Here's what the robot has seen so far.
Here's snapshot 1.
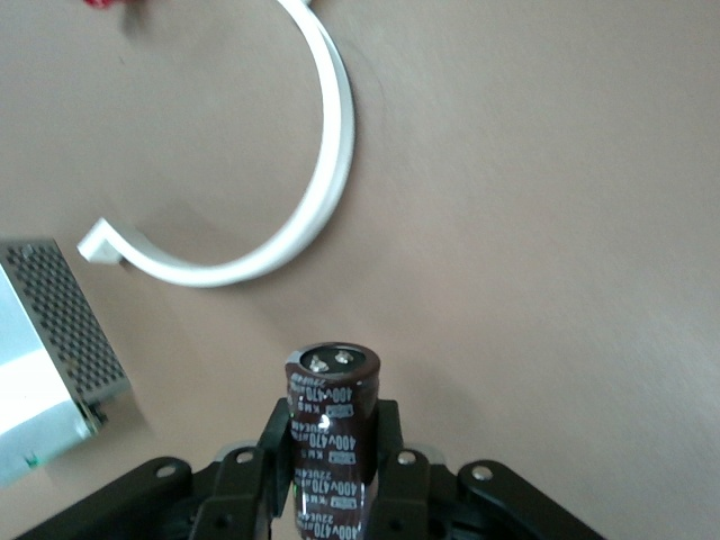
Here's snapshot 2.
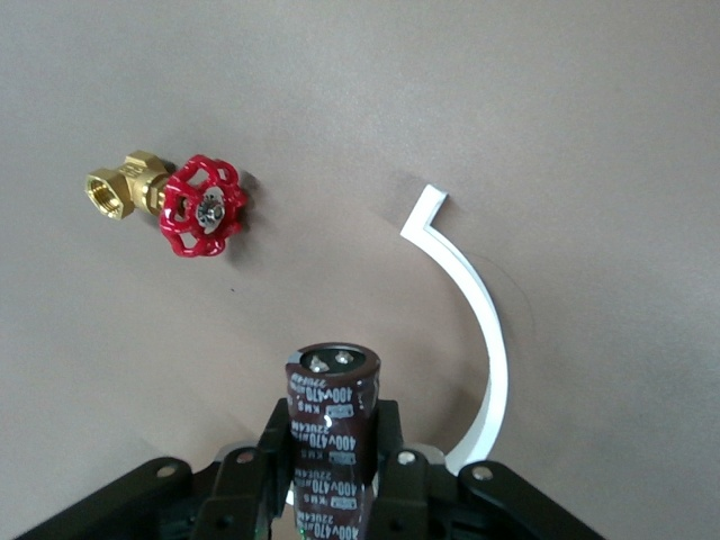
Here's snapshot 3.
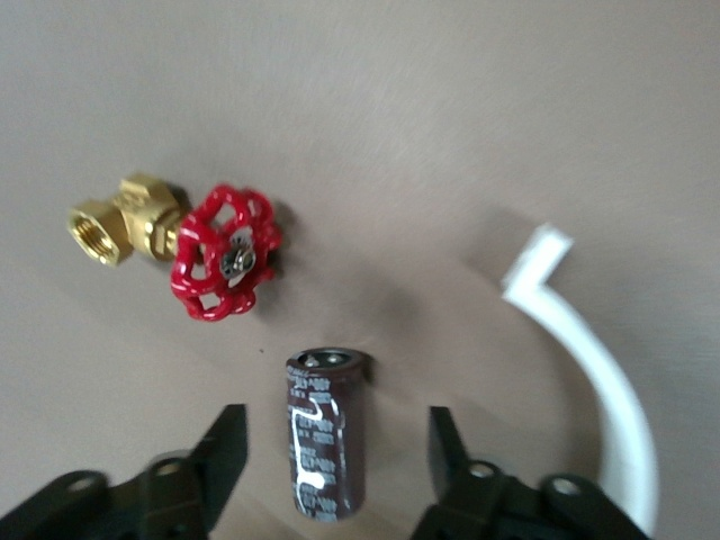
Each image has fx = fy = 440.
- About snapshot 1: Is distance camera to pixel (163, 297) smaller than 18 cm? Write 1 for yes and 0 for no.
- 0
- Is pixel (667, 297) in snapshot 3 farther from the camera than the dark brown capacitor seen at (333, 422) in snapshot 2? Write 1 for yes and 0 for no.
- 1
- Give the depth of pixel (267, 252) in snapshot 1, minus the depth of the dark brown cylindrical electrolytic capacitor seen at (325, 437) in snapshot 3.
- 5.2 cm.
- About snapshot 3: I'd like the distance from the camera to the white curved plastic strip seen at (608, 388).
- 14.0 cm.
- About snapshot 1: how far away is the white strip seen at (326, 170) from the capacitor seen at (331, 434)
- 12.2 cm.
